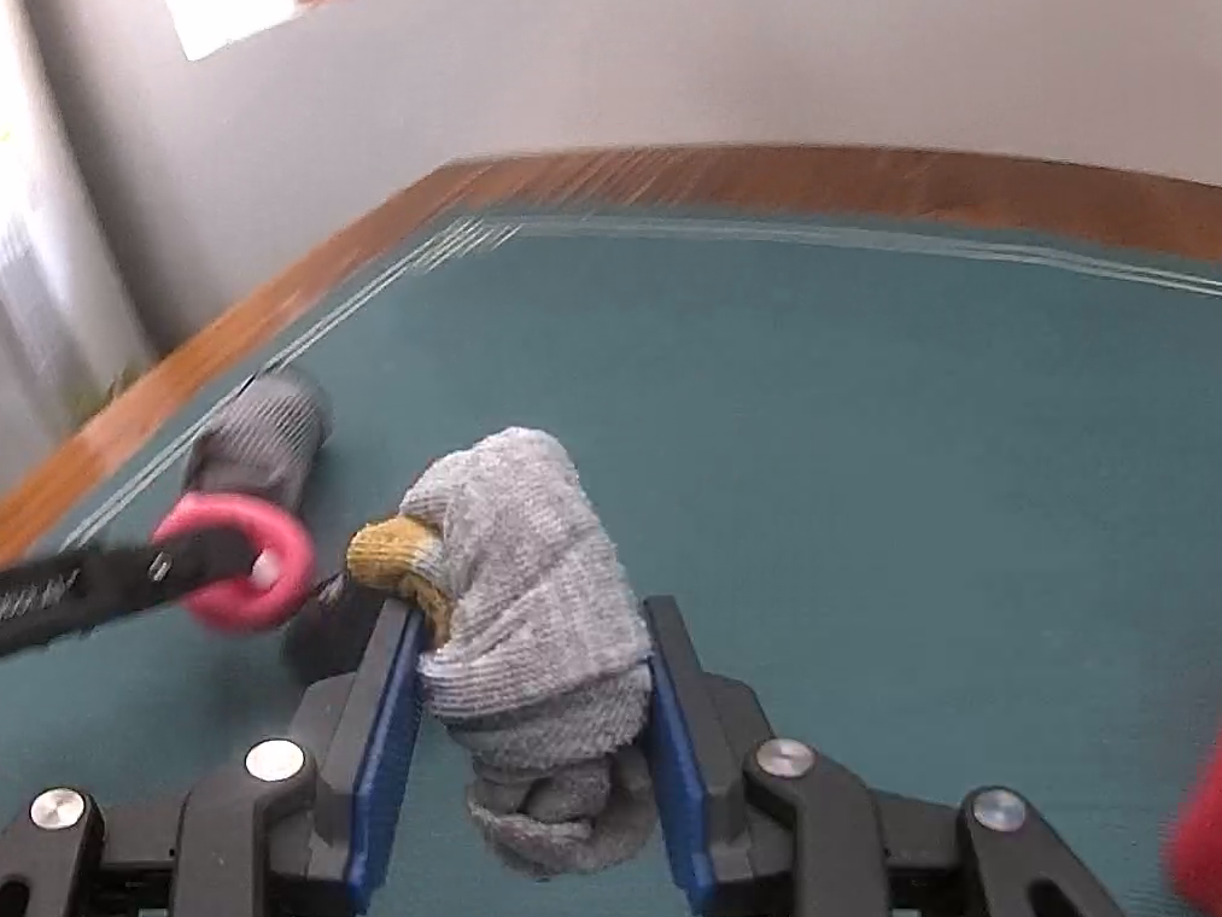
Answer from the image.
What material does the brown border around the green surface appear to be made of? It appears to be made of wood.
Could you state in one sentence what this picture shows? The picture shows a gripper grasping a grey and mustard-yellow fabric bundle over a green surface, with a few other objects nearby.
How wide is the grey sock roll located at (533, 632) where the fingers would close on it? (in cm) 3.2 centimetres
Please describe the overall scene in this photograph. A gripper with dark jaws and blue inner pads holds a bundle of grey fabric with a mustard-yellow part above a green surface with a brown border. To the left are another rolled grey item and a pink ring around the end of a black object, while part of a red object appears at the right edge. A pale wall and a bright, whitish curtain-like area are visible in the background.
